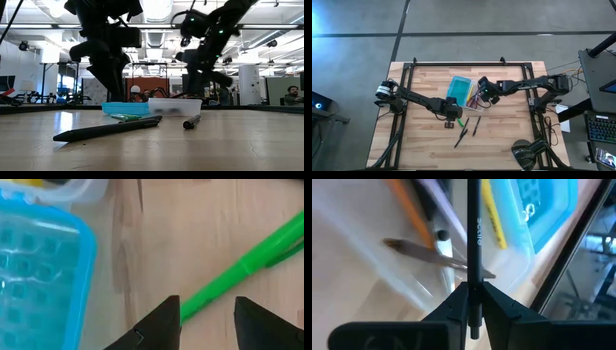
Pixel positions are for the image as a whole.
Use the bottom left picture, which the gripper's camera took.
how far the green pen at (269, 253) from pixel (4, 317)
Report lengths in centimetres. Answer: 18.2
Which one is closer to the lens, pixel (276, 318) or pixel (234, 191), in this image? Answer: pixel (276, 318)
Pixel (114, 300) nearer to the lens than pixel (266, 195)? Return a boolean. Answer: false
